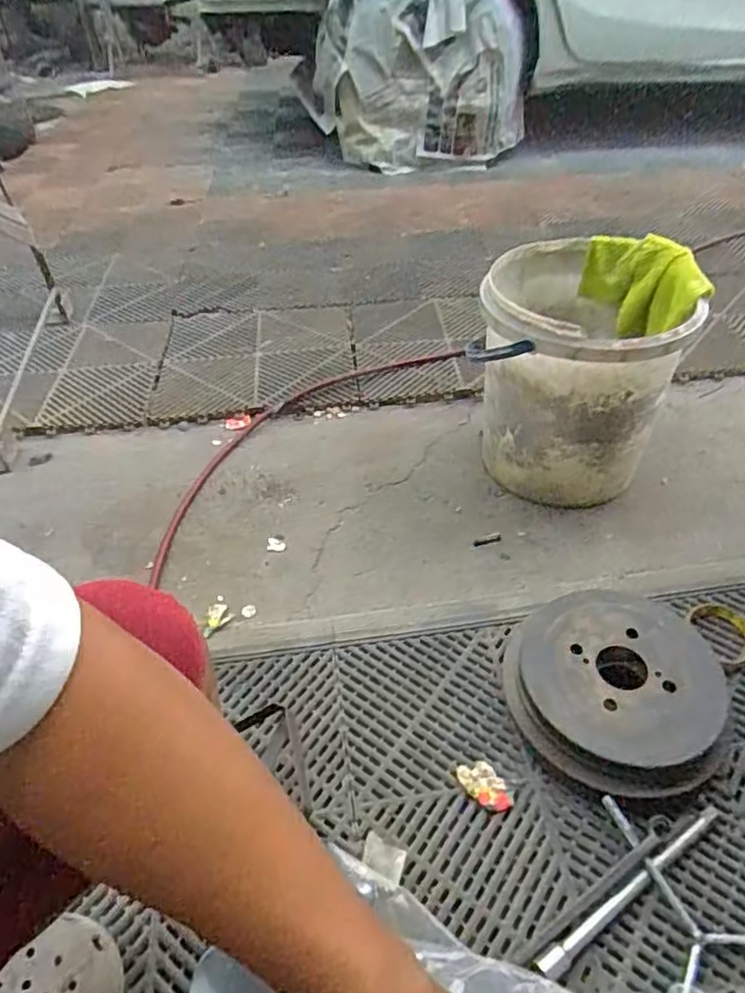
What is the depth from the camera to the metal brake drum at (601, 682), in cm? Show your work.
Edge pixels: (502, 691), (730, 691)
Real span parallel to the image plane: about 25.8 cm
Apparent span = 730 - 502 = 228 px
Focal length: about 630 px
Depth = focal length * real span / apparent span = 630 * 25.8 / 228 = 71.3 cm
